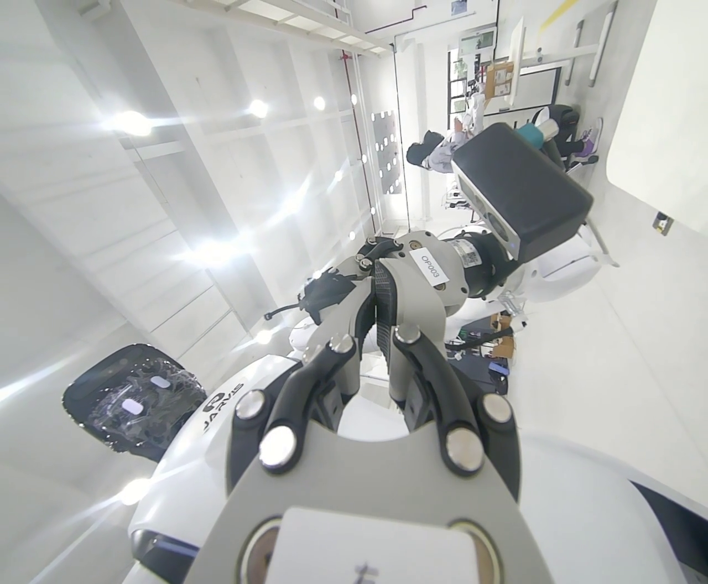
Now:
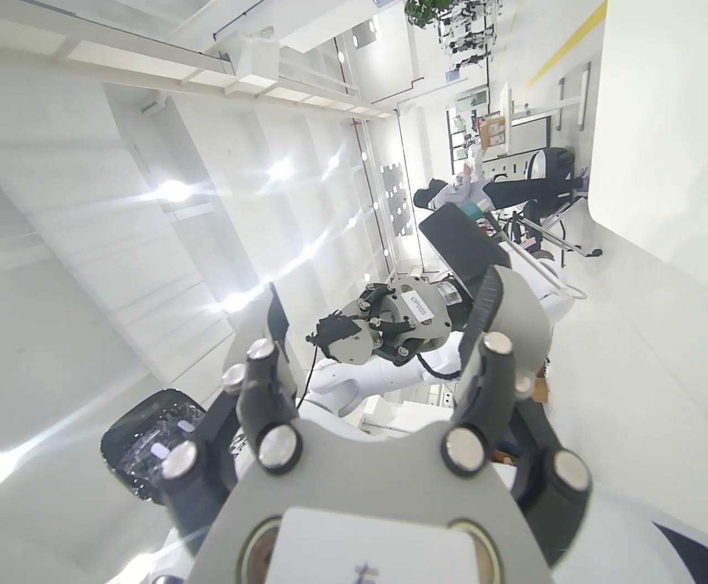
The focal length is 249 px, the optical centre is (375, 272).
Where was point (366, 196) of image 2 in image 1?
[354, 147]
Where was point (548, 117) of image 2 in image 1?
[559, 68]
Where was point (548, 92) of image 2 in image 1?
[564, 36]
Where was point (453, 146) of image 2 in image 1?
[452, 96]
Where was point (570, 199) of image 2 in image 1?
[567, 165]
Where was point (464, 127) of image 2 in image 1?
[466, 74]
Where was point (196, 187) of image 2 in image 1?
[159, 120]
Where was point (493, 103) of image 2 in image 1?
[500, 47]
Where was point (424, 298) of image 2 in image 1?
[437, 257]
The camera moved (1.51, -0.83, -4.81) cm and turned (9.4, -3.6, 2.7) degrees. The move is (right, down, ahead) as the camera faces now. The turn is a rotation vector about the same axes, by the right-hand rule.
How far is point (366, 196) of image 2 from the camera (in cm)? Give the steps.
Same point in image 1: (354, 147)
Lens distortion: small
Without the rotation = (354, 147) rotated by (-9.4, 3.6, -2.7) degrees = (366, 196)
Disparity in x = 366 − 366 = 0 px, too small to triangulate
Depth ≈ 705.5 cm
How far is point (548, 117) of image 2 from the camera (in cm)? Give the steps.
Same point in image 1: (559, 68)
Lens distortion: small
Without the rotation = (559, 68) rotated by (-9.4, 3.6, -2.7) degrees = (553, 114)
Disparity in x = 553 − 548 = 5 px, too small to triangulate
Depth ≈ 283.6 cm
